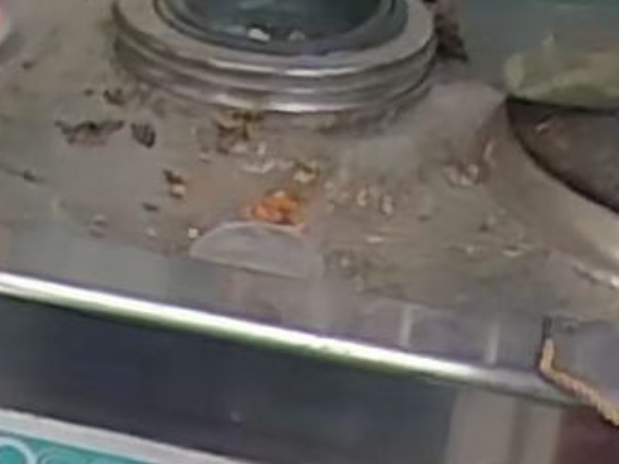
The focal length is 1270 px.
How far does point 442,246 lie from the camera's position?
95.1cm

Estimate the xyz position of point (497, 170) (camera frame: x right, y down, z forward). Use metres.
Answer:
(0.152, -0.049, 1.031)

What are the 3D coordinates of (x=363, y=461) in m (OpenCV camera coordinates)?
(0.033, 0.143, 0.791)

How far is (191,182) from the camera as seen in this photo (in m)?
0.985

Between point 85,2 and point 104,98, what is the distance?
0.276 m

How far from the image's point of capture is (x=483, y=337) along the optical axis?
765 millimetres

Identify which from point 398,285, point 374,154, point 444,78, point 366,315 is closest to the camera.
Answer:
point 366,315

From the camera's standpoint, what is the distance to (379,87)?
114.9 centimetres

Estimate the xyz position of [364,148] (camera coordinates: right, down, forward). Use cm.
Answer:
(4.8, -7.2, 109.1)

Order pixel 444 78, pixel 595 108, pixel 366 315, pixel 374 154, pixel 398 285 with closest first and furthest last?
pixel 366 315
pixel 398 285
pixel 595 108
pixel 374 154
pixel 444 78

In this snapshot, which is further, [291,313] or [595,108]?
[595,108]

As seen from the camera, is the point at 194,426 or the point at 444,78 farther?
the point at 444,78

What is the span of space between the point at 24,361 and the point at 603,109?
18.80 inches

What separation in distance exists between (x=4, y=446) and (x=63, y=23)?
0.529 metres

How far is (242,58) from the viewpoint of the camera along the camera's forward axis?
43.70 inches

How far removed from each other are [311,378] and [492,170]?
33.7 centimetres

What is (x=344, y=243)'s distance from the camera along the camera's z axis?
0.920 meters

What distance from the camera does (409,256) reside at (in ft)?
3.038

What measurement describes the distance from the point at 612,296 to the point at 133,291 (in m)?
0.347

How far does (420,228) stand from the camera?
97.0 cm

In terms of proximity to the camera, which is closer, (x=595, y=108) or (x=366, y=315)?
(x=366, y=315)

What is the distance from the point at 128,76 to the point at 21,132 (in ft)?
0.458

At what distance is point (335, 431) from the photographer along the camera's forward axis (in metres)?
0.781
